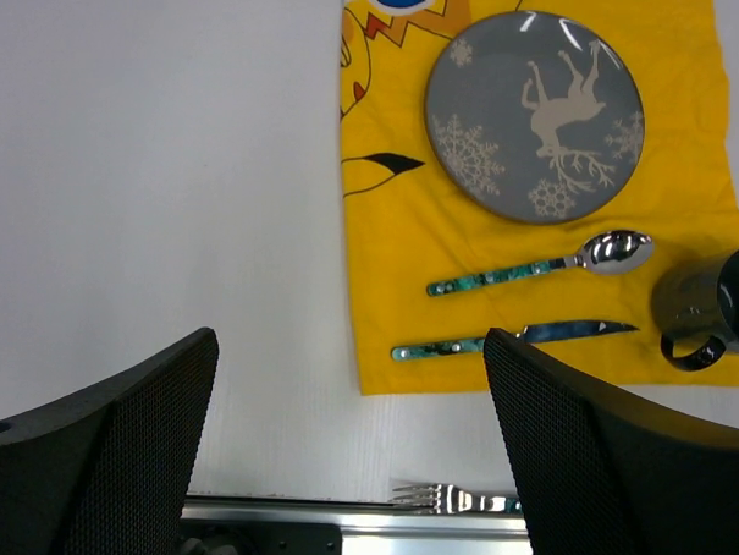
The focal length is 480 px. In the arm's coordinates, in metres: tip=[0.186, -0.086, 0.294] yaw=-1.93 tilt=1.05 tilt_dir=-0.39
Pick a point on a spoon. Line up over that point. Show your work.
Spoon: at (612, 252)
Where the gripper would land: (333, 360)
Offset right in the picture ≈ 0.250 m
Offset up in the picture ≈ 0.096 m
Picture right, in the arm's axes = (cos(yaw), sin(yaw)) = (cos(-1.93), sin(-1.93)) = (-0.352, -0.936)
Picture up, in the arm's axes = (-sin(yaw), cos(yaw)) = (0.936, -0.352)
Move = offset right · picture right + offset up · picture up = 0.250 · (-0.352, -0.936) + 0.096 · (0.936, -0.352) = (0.002, -0.268) m
Goal = tip + move = (0.186, -0.086) + (0.002, -0.268) = (0.188, -0.354) m
Length of the move = √(0.002² + (-0.268)²) = 0.268 m
Already lined up (within 0.02 m)? 0.268 ≥ 0.02, so no
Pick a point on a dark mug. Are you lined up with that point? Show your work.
Dark mug: at (702, 296)
Where the gripper would land: (333, 360)
Offset right in the picture ≈ 0.295 m
Offset up in the picture ≈ 0.049 m
Picture right, in the arm's axes = (cos(yaw), sin(yaw)) = (cos(-1.93), sin(-1.93)) = (-0.352, -0.936)
Picture up, in the arm's axes = (-sin(yaw), cos(yaw)) = (0.936, -0.352)
Move = offset right · picture right + offset up · picture up = 0.295 · (-0.352, -0.936) + 0.049 · (0.936, -0.352) = (-0.058, -0.293) m
Goal = tip + move = (0.186, -0.086) + (-0.058, -0.293) = (0.128, -0.379) m
Length of the move = √((-0.058)² + (-0.293)²) = 0.299 m
Lined up (within 0.02 m)? 0.299 ≥ 0.02, so no
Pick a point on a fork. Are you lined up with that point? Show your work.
Fork: at (425, 498)
Where the gripper would land: (333, 360)
Offset right in the picture ≈ 0.080 m
Offset up in the picture ≈ -0.117 m
Picture right, in the arm's axes = (cos(yaw), sin(yaw)) = (cos(-1.93), sin(-1.93)) = (-0.352, -0.936)
Picture up, in the arm's axes = (-sin(yaw), cos(yaw)) = (0.936, -0.352)
Move = offset right · picture right + offset up · picture up = 0.080 · (-0.352, -0.936) + (-0.117) · (0.936, -0.352) = (-0.138, -0.034) m
Goal = tip + move = (0.186, -0.086) + (-0.138, -0.034) = (0.048, -0.120) m
Length of the move = √((-0.138)² + (-0.034)²) = 0.142 m
Lined up (within 0.02 m)? 0.142 ≥ 0.02, so no
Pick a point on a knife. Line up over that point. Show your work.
Knife: at (567, 329)
Where the gripper would land: (333, 360)
Offset right in the picture ≈ 0.212 m
Offset up in the picture ≈ 0.027 m
Picture right, in the arm's axes = (cos(yaw), sin(yaw)) = (cos(-1.93), sin(-1.93)) = (-0.352, -0.936)
Picture up, in the arm's axes = (-sin(yaw), cos(yaw)) = (0.936, -0.352)
Move = offset right · picture right + offset up · picture up = 0.212 · (-0.352, -0.936) + 0.027 · (0.936, -0.352) = (-0.049, -0.208) m
Goal = tip + move = (0.186, -0.086) + (-0.049, -0.208) = (0.137, -0.294) m
Length of the move = √((-0.049)² + (-0.208)²) = 0.214 m
Already lined up (within 0.02 m)? 0.214 ≥ 0.02, so no
